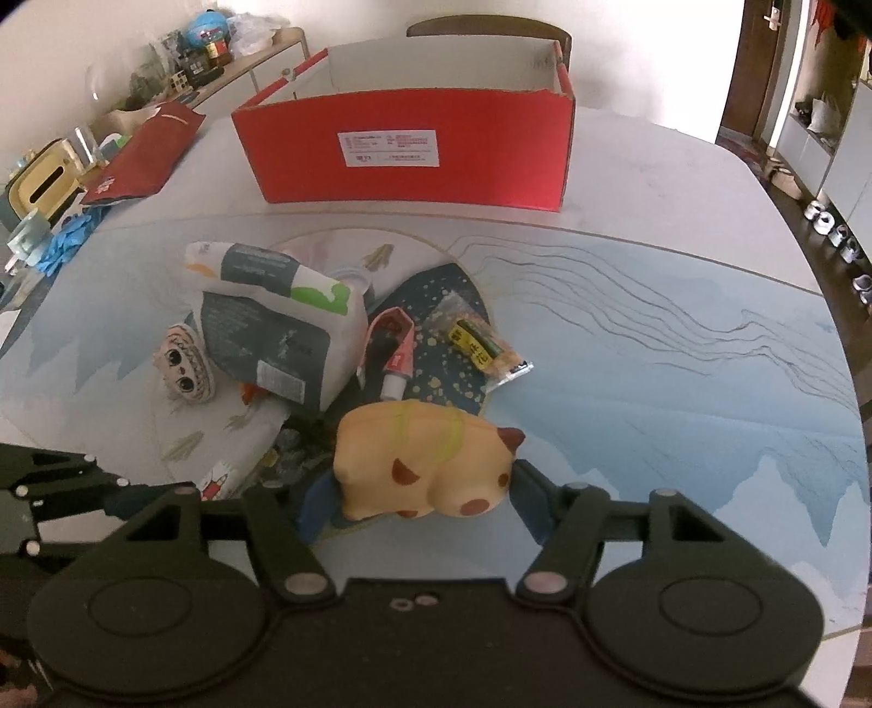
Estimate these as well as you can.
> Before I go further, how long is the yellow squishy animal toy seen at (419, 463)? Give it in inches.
Around 2.4 inches, longest side.
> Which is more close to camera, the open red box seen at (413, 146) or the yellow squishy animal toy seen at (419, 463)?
That's the yellow squishy animal toy.
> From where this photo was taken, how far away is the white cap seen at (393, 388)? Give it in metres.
Roughly 0.221 metres.
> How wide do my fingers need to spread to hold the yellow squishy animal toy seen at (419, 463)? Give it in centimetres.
My estimate is 3.9 centimetres.
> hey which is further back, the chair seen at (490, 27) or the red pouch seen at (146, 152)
The chair lies farther out.
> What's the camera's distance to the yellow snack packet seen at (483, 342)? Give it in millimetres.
223 millimetres.
